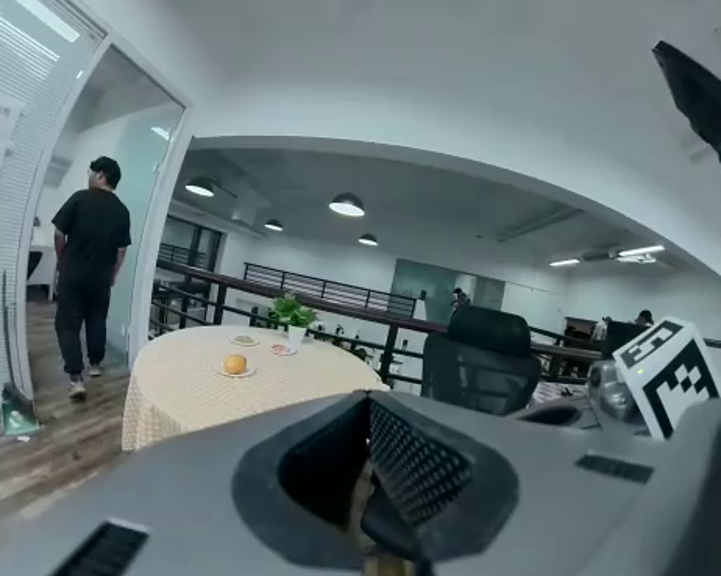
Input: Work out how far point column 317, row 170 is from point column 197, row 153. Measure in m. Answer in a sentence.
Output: They're about 2.70 meters apart.
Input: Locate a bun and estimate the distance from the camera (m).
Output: column 234, row 362, 0.76 meters
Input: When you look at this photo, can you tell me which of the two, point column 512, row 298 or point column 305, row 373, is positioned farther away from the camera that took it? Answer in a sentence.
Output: Point column 512, row 298 is further away.
